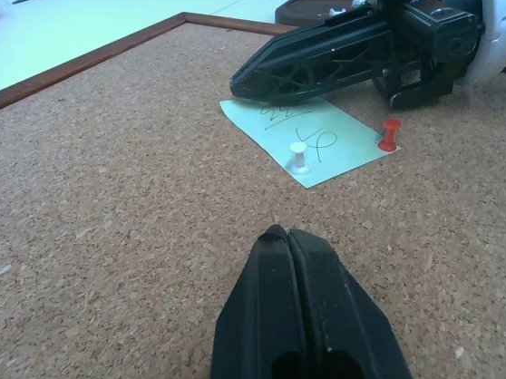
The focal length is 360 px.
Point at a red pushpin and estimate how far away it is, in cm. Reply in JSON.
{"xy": [387, 144], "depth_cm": 15.0}
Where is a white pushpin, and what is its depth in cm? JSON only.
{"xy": [298, 148], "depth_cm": 14.0}
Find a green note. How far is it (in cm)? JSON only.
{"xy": [341, 143], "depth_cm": 15.6}
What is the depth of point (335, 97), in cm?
18.6
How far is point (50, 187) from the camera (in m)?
0.142
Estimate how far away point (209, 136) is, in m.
0.165
